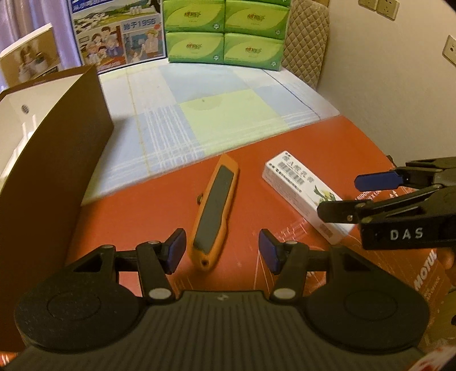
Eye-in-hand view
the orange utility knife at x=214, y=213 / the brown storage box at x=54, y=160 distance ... 179 mm.
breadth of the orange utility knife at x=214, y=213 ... 33 mm.
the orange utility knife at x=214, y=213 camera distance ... 212 mm.
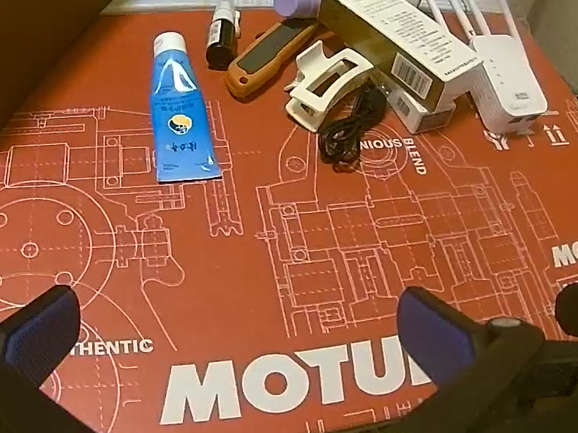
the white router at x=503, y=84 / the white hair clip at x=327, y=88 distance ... 158 mm.
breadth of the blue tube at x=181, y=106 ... 43 mm.
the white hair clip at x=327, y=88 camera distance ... 449 mm.
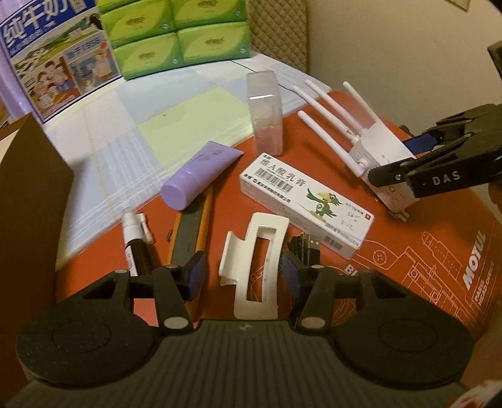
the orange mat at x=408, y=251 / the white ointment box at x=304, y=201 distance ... 122 mm.
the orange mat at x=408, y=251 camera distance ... 186 mm.
